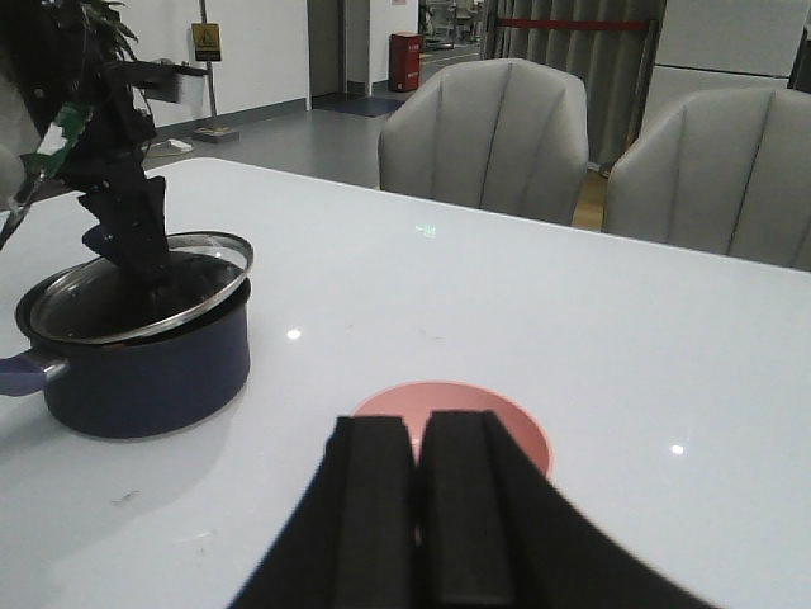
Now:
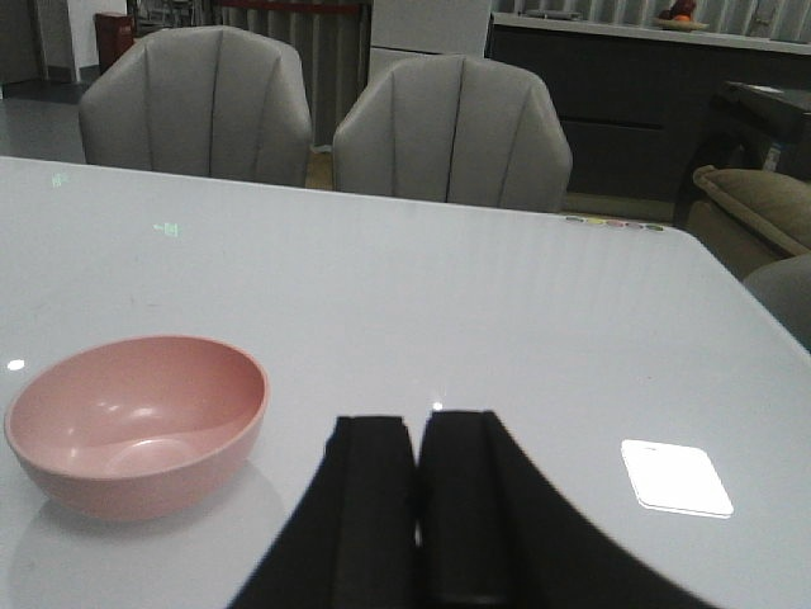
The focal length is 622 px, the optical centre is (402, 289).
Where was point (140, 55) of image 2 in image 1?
[435, 87]
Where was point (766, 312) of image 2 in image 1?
out of view
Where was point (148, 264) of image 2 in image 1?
[434, 296]
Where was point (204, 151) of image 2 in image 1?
[479, 177]
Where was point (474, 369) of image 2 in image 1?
[762, 466]
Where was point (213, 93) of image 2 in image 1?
[495, 122]
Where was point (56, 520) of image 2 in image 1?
hidden
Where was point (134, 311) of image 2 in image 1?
[423, 342]
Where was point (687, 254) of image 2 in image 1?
out of view
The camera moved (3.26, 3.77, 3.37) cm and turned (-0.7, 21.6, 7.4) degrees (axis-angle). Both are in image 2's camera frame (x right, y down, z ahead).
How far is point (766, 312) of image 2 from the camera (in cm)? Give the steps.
In image 1: out of view, so can't triangulate
Depth ≈ 66.9 cm
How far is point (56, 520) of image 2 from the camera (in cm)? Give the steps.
In image 1: hidden, so can't triangulate
Depth ≈ 33.8 cm
